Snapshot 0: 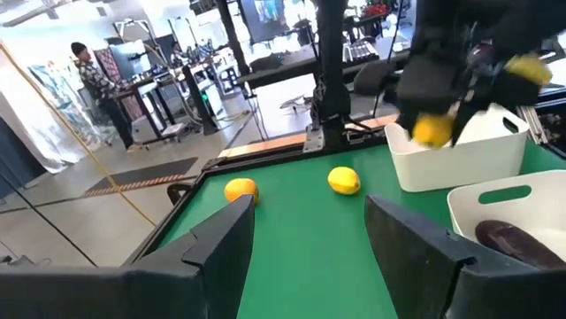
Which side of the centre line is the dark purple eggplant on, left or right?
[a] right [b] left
a
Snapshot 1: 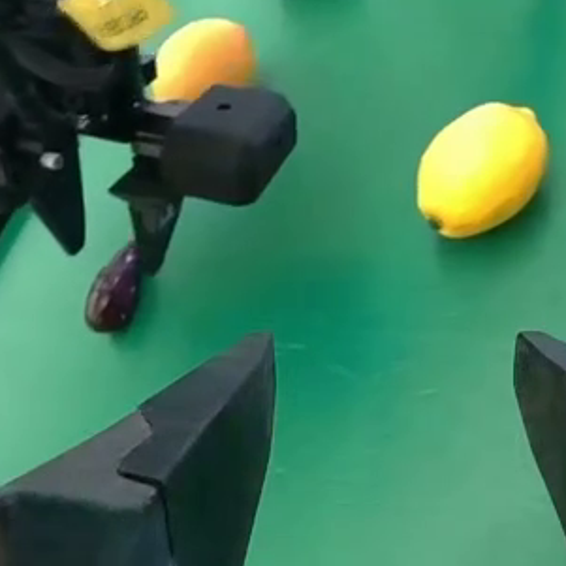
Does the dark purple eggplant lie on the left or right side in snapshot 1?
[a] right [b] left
b
